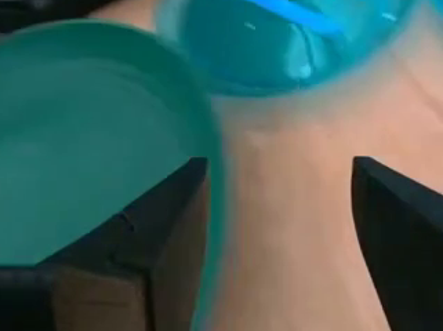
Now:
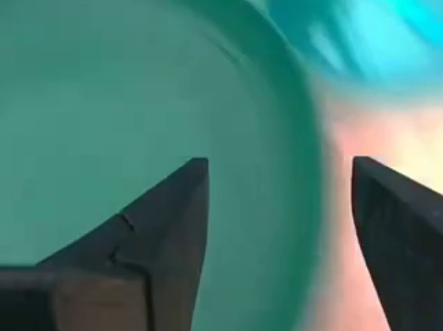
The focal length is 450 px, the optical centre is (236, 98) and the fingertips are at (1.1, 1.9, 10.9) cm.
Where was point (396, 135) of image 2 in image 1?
[310, 131]
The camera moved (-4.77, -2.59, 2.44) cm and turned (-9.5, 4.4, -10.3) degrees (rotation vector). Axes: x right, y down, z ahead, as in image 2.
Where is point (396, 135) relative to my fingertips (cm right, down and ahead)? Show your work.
Match in image 1: (310, 131)
Lens distortion: small
Without the rotation = (310, 131) rotated by (9.5, -4.4, 10.3) degrees = (275, 66)
Shift in x = 275 - 396 = -121 px
Pixels from centre = 275 - 236 = 39 px
Depth = (focal length · move right - pixels from centre · move ahead) / shift = (450 · (-4.77) - 39 · 2.44) / (-121) = (-2146.5 - 95.16) / (-121) = -2241.66 / (-121) = 18.5 cm
Right of the camera = (x - centre x) · depth / focal length = (396 - 236) · 18.5 / 450 = 6.6 cm
Down from the camera = (y - centre y) · depth / focal length = (135 - 98) · 18.5 / 450 = 1.5 cm
From the fingertips = (right, down, depth) - fingertips = (6.6, 1.5, 18.5) - (1.1, 1.9, 10.9) = (5.5, -0.4, 7.6) cm
Would the fingertips close on that exact spot? no
